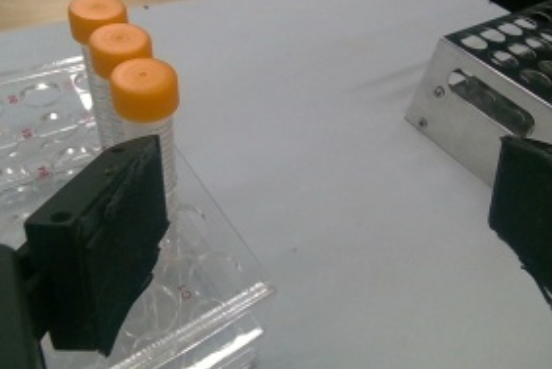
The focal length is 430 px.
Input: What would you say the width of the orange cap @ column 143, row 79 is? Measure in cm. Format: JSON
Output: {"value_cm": 2.0}
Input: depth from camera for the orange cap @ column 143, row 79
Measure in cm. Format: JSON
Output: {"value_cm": 13.2}
